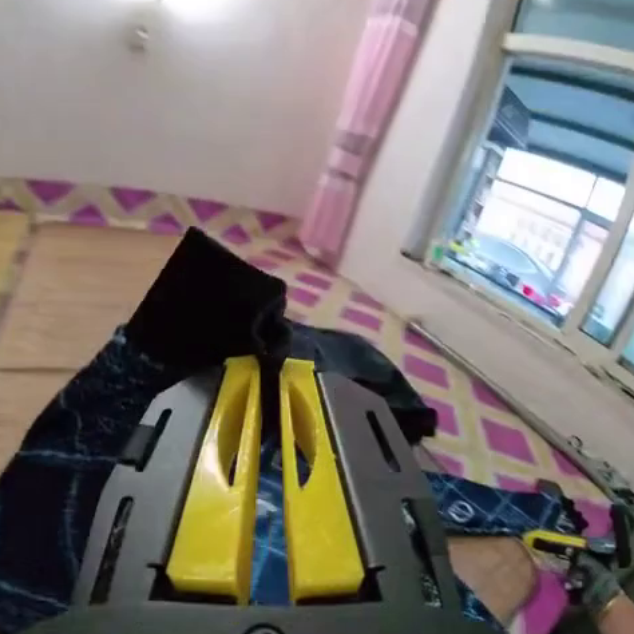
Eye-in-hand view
Let me know the depth of the surface at (98, 288).
[1] 55 cm
[2] 119 cm
Answer:
[2] 119 cm
Let me know the depth of the surface at (359, 344).
[1] 104 cm
[2] 64 cm
[3] 24 cm
[4] 39 cm
Answer:
[1] 104 cm
Let me know the depth of the surface at (254, 149).
[1] 248 cm
[2] 801 cm
[3] 445 cm
Answer:
[1] 248 cm
Let me know the depth of the surface at (448, 506).
[1] 42 cm
[2] 147 cm
[3] 277 cm
[4] 79 cm
Answer:
[4] 79 cm
